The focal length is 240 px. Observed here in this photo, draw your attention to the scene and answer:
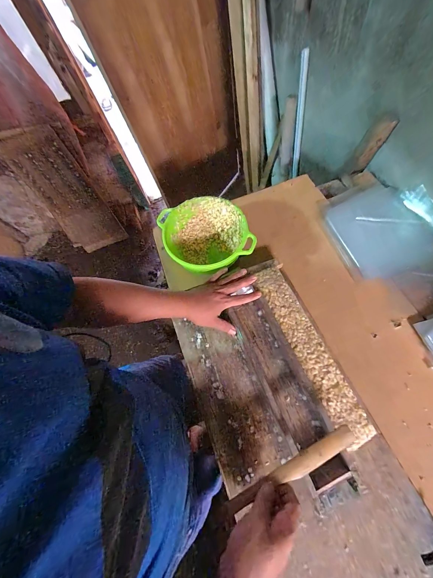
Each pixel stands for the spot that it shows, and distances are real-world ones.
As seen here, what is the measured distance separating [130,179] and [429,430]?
1974 millimetres

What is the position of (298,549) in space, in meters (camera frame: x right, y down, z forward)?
(0.133, 0.415, 0.409)

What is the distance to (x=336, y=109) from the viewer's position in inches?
37.55

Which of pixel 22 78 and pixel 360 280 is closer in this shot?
pixel 360 280

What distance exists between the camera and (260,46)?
3.077ft

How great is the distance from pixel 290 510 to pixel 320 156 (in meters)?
1.317

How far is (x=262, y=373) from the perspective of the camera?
0.513 meters

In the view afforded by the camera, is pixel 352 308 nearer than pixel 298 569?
No

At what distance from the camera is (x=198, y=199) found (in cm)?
62.5

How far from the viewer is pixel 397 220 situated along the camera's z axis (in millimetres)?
616

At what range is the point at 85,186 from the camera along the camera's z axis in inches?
57.79

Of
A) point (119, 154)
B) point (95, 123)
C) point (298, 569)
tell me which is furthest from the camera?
point (119, 154)

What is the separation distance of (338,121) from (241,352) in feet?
3.635

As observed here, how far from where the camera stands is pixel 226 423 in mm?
485

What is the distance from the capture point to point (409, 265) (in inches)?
22.80

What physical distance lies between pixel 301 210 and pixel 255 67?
81.2 centimetres

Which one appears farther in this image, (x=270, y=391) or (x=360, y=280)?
(x=360, y=280)

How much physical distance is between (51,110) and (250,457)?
159.9cm

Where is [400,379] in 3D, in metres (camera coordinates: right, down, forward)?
(0.394, 0.190, 0.510)

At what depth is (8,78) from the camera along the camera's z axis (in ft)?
3.196

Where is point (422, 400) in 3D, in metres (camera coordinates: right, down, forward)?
(0.423, 0.226, 0.491)

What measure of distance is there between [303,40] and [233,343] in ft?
4.011

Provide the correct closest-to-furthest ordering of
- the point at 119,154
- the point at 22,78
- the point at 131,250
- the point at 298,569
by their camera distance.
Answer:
the point at 298,569 < the point at 22,78 < the point at 119,154 < the point at 131,250
